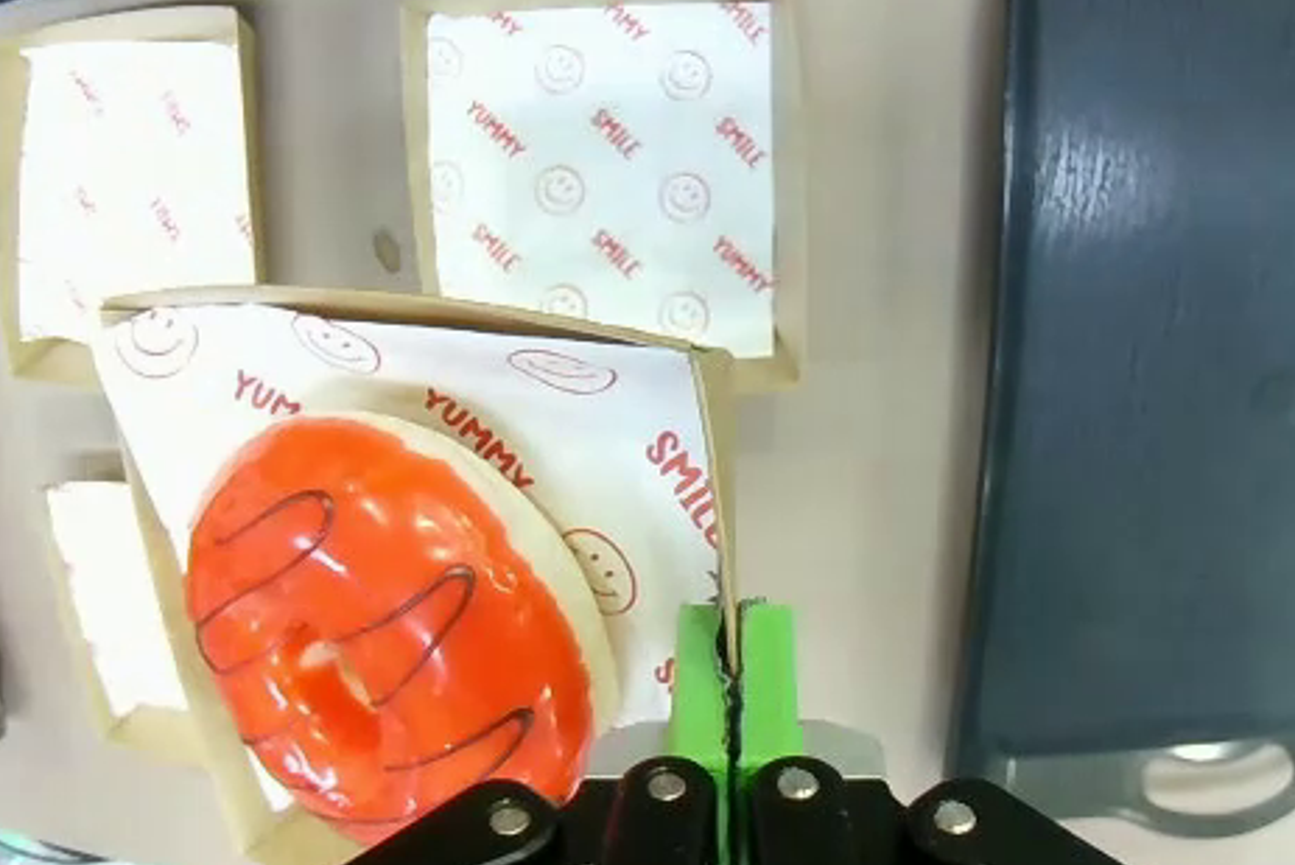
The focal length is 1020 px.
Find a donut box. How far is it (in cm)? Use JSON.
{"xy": [605, 118], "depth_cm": 35.3}
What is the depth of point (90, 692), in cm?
44.2
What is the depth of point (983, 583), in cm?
38.5
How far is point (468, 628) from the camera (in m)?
0.142
